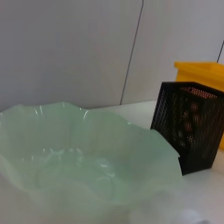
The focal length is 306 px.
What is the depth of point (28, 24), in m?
0.465
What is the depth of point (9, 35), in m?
0.453
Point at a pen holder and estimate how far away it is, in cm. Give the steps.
Location: (191, 126)
Opposite edges: (153, 116), (221, 139)
Span in pixels = √((221 − 153)² + (139 − 116)²) = 72 px
Real span ≈ 9.8 cm
Distance from the camera = focal length × real span / span in pixels = 306 × 9.8 / 72 = 41.7 cm
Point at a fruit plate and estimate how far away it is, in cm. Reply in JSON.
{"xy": [2, 131], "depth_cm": 35.3}
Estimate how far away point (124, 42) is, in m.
0.615
